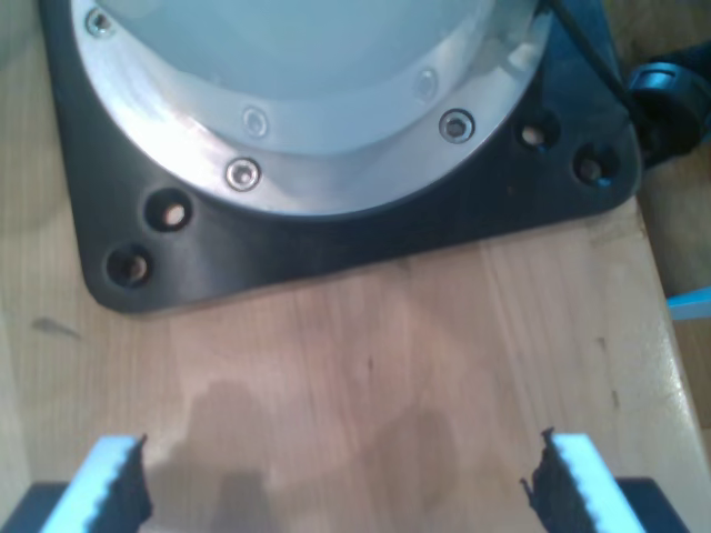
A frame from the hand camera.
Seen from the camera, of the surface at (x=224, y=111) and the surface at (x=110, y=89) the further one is the surface at (x=110, y=89).
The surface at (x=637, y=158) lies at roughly 18 centimeters from the camera.
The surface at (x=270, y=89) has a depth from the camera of 11 centimeters.
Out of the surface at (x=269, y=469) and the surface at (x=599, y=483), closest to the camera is the surface at (x=599, y=483).
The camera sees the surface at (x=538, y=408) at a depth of 18 centimeters.
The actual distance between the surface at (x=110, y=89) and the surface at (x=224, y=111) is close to 6 centimeters.
